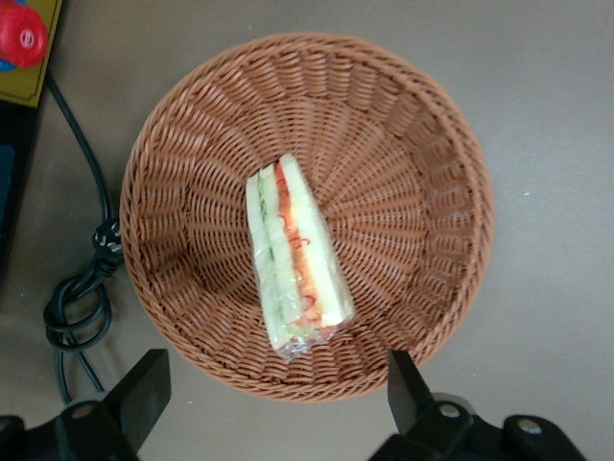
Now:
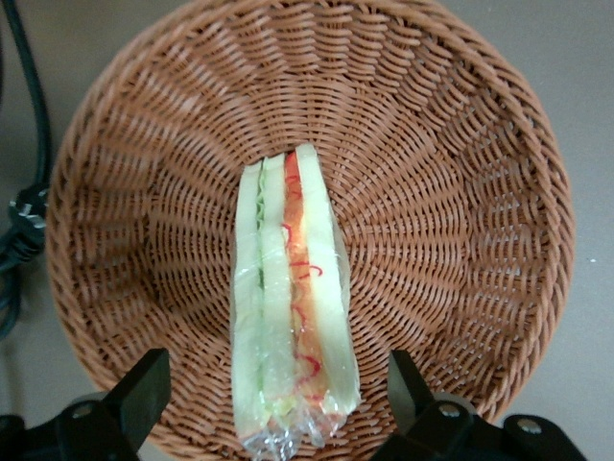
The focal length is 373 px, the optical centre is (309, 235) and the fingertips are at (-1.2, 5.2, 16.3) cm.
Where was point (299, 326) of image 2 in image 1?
[300, 279]
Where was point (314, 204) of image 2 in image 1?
[297, 197]
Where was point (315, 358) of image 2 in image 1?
[311, 295]
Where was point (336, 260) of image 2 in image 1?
[318, 232]
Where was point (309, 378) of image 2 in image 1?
[310, 308]
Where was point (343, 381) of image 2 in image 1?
[332, 306]
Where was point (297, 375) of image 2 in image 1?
[302, 307]
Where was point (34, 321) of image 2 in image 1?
[122, 319]
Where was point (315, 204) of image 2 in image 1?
[298, 197]
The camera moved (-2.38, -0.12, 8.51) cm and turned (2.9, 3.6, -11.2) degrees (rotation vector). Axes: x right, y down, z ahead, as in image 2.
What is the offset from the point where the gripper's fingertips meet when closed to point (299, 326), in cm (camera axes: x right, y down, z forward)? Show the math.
In image 1: (300, 279)
Lens distortion: small
With the camera's turn undone = (300, 279) rotated by (-2.9, -3.6, 11.2) degrees = (266, 293)
Shift in x = 266 − 299 = -33 px
Pixels from centre = 266 − 309 = -43 px
Depth = (focal length × move right − pixels from centre × move ahead) ÷ shift = (373 × (-2.38) − (-43) × 8.51) ÷ (-33) = (-887.74 − (-365.93)) ÷ (-33) = -521.81 ÷ (-33) = 15.8 cm
Right of the camera = (x − centre x) × depth ÷ focal length = (299 − 309) × 15.8 ÷ 373 = -0.4 cm
Down from the camera = (y − centre y) × depth ÷ focal length = (326 − 235) × 15.8 ÷ 373 = 3.9 cm
From the fingertips = (right, down, depth) − fingertips = (-0.4, 3.9, 15.8) − (-1.2, 5.2, 16.3) = (0.8, -1.3, -0.5) cm
Between the fingers? maybe
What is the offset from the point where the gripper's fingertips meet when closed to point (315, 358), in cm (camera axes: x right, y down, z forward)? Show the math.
In image 1: (311, 295)
Lens distortion: small
With the camera's turn undone = (311, 295) rotated by (-2.9, -3.6, 11.2) degrees = (274, 312)
Shift in y = 312 − 358 = -46 px
Pixels from centre = 312 − 235 = 77 px
Depth = (focal length × move down − pixels from centre × move ahead) ÷ shift = (373 × (-0.12) − 77 × 8.51) ÷ (-46) = (-44.76 − 655.27) ÷ (-46) = -700.03 ÷ (-46) = 15.2 cm
Right of the camera = (x − centre x) × depth ÷ focal length = (315 − 309) × 15.2 ÷ 373 = 0.2 cm
Down from the camera = (y − centre y) × depth ÷ focal length = (358 − 235) × 15.2 ÷ 373 = 5.0 cm
From the fingertips = (right, down, depth) − fingertips = (0.2, 5.0, 15.2) − (-1.2, 5.2, 16.3) = (1.4, -0.2, -1.1) cm
Between the fingers? yes
